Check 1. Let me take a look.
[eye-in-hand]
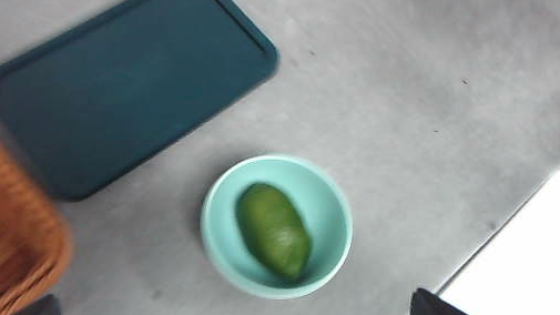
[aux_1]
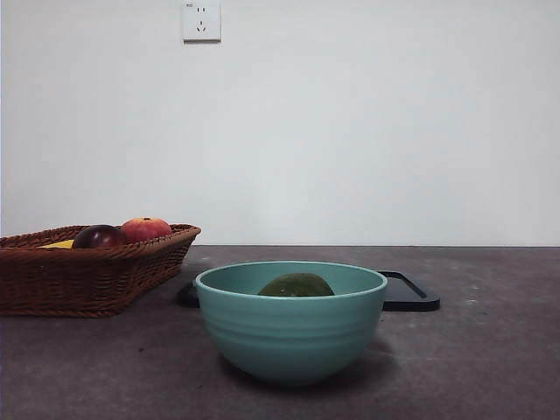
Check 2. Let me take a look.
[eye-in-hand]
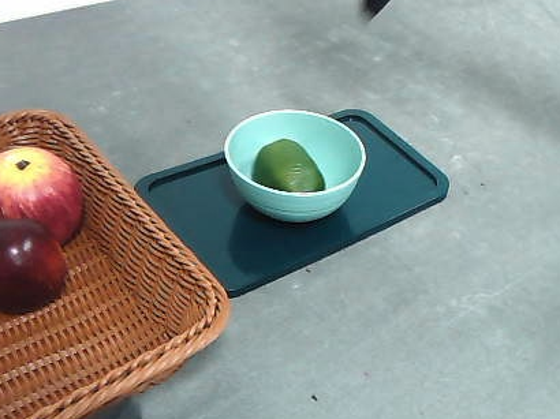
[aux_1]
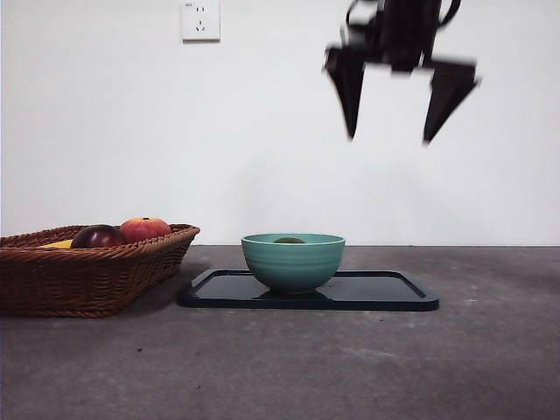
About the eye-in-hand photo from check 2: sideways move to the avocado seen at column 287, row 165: Left 6 centimetres
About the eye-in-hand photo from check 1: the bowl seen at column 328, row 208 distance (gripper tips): 32 centimetres
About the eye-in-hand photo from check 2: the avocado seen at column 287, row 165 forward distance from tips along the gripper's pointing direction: 42 centimetres
